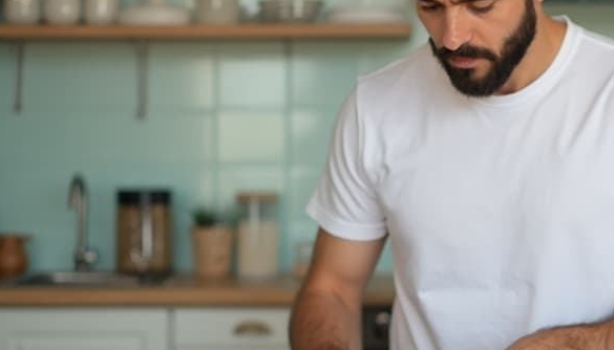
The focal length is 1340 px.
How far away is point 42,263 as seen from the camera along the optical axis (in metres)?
4.42

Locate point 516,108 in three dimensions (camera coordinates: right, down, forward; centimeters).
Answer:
(35, -11, 224)

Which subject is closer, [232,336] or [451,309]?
[451,309]

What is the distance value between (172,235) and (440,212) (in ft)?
7.19

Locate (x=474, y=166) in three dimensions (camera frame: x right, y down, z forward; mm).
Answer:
(283, -15, 2251)

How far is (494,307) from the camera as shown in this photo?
7.36 ft

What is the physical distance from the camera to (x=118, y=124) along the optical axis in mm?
4399

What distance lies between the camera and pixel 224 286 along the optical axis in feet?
12.6

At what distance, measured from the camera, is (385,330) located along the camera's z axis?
11.8 ft

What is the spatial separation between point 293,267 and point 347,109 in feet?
6.21

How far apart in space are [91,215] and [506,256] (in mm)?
2406

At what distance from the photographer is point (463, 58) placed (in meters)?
2.03

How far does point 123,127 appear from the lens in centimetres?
440

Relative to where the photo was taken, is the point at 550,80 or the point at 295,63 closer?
the point at 550,80

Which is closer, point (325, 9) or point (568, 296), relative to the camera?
point (568, 296)

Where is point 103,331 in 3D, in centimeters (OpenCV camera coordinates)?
(-56, 44, 381)

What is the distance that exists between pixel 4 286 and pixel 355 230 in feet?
5.85

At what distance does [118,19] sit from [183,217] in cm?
67

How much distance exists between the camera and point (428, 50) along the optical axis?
2.43 meters

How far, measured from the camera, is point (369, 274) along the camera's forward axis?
2.47 metres

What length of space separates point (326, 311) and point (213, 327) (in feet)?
4.92
